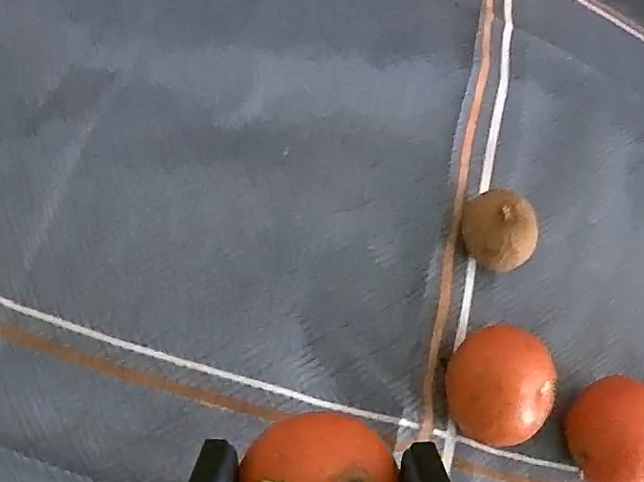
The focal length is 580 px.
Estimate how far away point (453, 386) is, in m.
0.163
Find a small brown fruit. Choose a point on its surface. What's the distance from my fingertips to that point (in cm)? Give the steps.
Where the fingertips would meet: pixel (308, 451), depth ≈ 13.1 cm
Small brown fruit: pixel (498, 230), depth ≈ 17.6 cm
Ahead = object depth - fingertip depth = 17.6 - 13.1 = 4.5 cm
Right of the fingertips ≈ 6.0 cm
Down from the fingertips ≈ -5.7 cm
Straight-line distance = √(ahead² + right² + down²) = √(4.5² + 6.0² + (-5.7)²) = 9.4 cm
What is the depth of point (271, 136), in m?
0.183
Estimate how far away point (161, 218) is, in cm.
16.8
